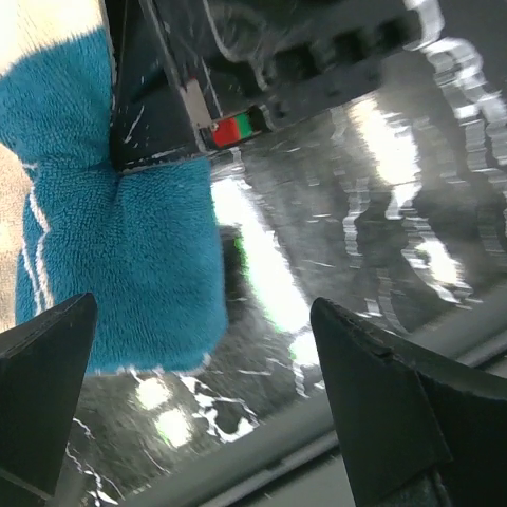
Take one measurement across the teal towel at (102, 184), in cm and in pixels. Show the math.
Physical size ≈ 12.3 cm
Opposite edges: (77, 38), (135, 370)
Size in pixels = sqrt((135 - 77)^2 + (370 - 38)^2) = 337 px
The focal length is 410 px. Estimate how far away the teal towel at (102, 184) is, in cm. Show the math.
Distance = focal length * physical size / size in pixels = 410 * 12.3 / 337 = 15.0 cm
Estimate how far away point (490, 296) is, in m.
0.241
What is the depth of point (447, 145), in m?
0.228
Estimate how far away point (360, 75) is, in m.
0.099
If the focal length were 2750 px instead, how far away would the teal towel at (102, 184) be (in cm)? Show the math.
Distance = focal length * physical size / size in pixels = 2750 * 12.3 / 337 = 100.4 cm
